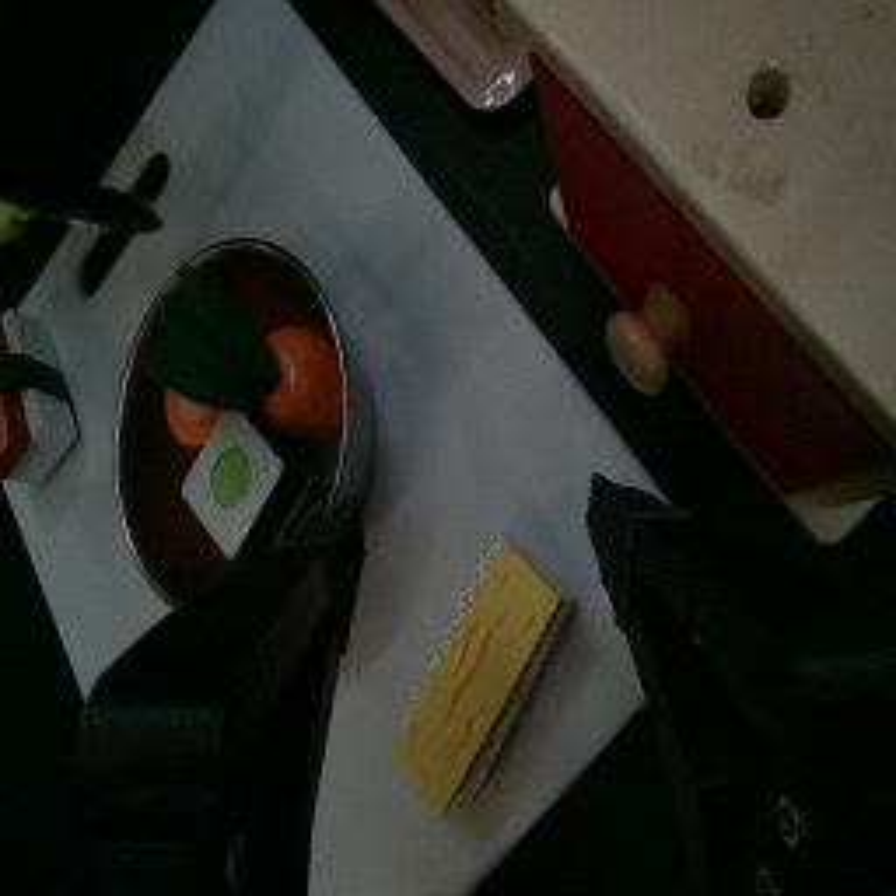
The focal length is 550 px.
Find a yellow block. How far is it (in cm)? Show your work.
Pixel: (488, 663)
Edges: (434, 659), (522, 702)
Size in pixels = sqrt((522 - 434)^2 + (702 - 659)^2) = 98 px
Physical size: about 3.3 cm
Depth = focal length * physical size / size in pixels = 550 * 3.3 / 98 = 18.5 cm
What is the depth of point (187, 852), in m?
0.066
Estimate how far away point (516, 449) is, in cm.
22.7
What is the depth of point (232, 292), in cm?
24.0
